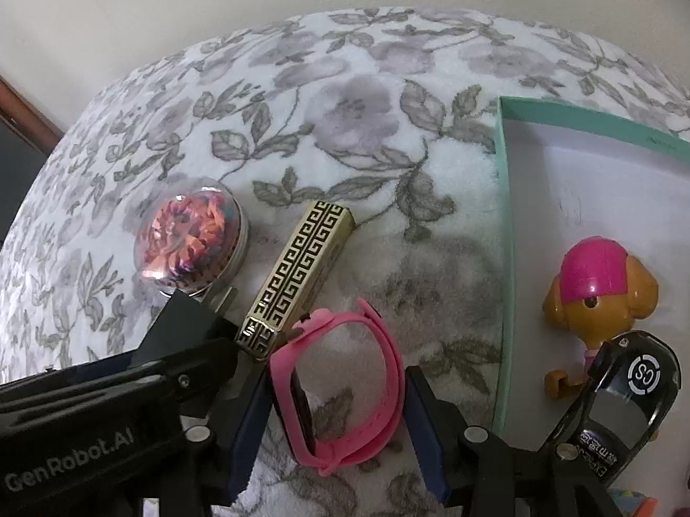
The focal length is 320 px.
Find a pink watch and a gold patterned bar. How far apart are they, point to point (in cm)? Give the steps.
Pink watch: at (366, 440), depth ≈ 11.1 cm
Gold patterned bar: at (314, 247), depth ≈ 14.3 cm
Difference in the image plane ≈ 7.8 cm
Depth difference = 14.3 − 11.1 = 3.2 cm
Straight-line distance = √(difference in the image plane² + depth difference²) = √(7.8² + 3.2²) = 8.4 cm
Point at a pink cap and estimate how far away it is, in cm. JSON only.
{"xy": [592, 268], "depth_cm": 8.2}
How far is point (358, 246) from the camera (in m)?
0.153
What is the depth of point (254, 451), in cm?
8.5
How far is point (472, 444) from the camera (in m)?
0.069
